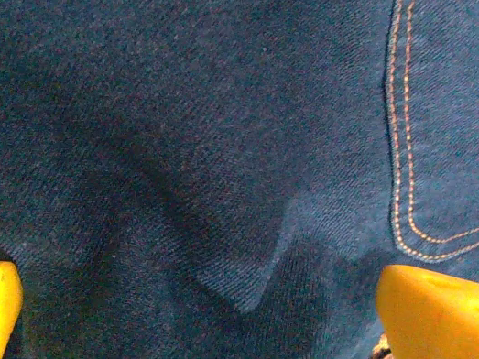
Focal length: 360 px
Q1. How far ahead of the fingertips is the stitched pocket, measured along the gripper's pointing direction (centimetres)?
A1. 5.4

Q2. How should I move — left/right, up/down — so the gripper aims at the stitched pocket (centimetres)?
A2. 8.4 to the right; 4.0 up

